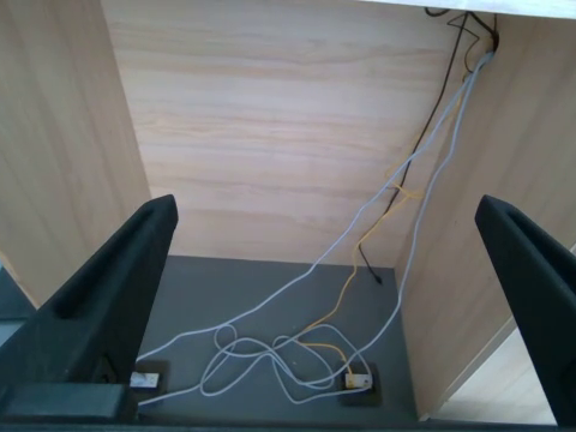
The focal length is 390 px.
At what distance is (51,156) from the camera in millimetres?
639

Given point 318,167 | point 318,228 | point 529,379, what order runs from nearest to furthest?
point 529,379 < point 318,167 < point 318,228

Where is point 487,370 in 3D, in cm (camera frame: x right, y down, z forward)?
(36.4, 28.3, 72.1)

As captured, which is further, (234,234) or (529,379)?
(234,234)

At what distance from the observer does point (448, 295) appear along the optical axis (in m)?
0.857

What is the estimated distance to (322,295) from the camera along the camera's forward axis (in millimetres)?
1166

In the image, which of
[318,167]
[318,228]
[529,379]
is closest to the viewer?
[529,379]

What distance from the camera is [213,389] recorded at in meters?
0.999

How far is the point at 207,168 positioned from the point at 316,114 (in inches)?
12.00

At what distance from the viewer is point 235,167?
3.286 ft

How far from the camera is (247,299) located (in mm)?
1153

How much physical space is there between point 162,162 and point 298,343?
0.586m

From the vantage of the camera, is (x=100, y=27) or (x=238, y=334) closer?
(x=100, y=27)

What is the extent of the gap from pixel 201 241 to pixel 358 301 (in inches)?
19.43

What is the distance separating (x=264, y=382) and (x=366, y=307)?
35.3 cm

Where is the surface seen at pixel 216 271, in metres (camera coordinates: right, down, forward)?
(-0.218, 0.174, 1.208)

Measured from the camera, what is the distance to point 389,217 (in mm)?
1092

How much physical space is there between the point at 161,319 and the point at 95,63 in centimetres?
66.9

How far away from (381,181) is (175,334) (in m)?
0.673

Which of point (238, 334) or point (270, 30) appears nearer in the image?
point (270, 30)

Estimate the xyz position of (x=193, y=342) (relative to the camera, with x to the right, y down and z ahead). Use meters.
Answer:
(-0.254, 0.342, 1.070)

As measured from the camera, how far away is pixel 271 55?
2.643 ft

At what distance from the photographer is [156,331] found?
1085mm
